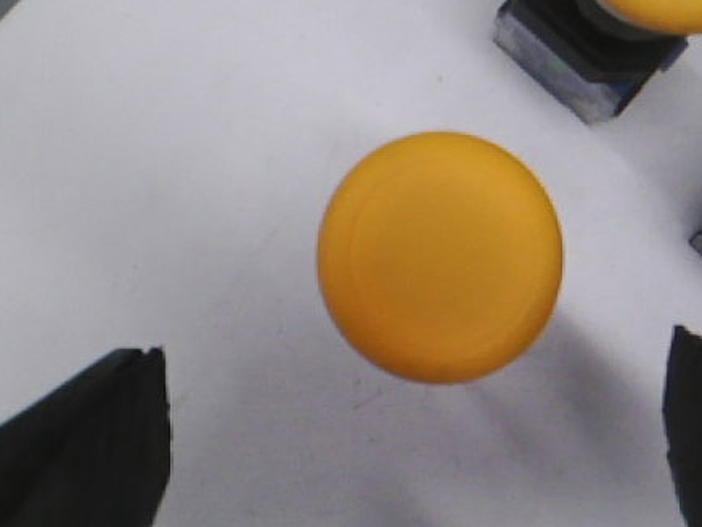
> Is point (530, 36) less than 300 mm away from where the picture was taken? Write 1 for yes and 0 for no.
1
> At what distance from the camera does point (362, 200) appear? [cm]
about 12.0 cm
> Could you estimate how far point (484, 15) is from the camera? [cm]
about 19.4 cm
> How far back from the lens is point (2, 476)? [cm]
about 7.7 cm
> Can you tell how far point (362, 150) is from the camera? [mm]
about 195 mm
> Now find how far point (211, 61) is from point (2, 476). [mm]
about 138 mm
